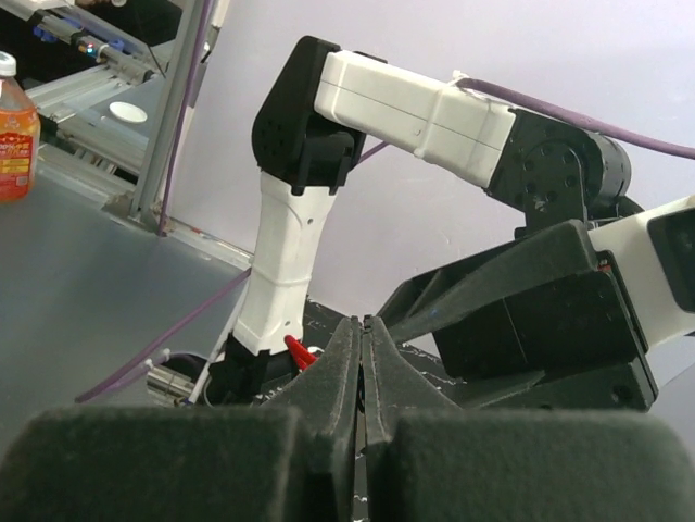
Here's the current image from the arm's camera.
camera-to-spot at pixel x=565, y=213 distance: 26 cm
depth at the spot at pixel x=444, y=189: 76 cm
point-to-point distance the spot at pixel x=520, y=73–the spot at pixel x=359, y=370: 66 cm
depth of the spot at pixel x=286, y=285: 49 cm
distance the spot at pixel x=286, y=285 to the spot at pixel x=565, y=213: 30 cm
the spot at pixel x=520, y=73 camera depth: 65 cm
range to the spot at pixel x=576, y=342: 21 cm
